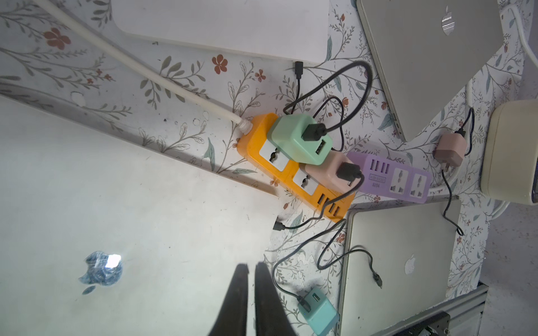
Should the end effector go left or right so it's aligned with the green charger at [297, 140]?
Right.
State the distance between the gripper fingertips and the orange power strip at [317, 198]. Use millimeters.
Approximately 145 millimeters.
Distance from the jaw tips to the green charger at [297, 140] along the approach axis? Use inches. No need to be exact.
Approximately 3 inches.
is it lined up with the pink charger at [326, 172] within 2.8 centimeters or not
No.
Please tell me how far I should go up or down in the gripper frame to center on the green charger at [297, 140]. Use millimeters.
Up: 39 millimeters.
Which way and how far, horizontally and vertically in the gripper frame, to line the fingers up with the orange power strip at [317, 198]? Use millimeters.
Right: 73 millimeters, down: 42 millimeters.
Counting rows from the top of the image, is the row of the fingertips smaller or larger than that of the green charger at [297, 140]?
Larger.
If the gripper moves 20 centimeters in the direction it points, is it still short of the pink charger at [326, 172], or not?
No.
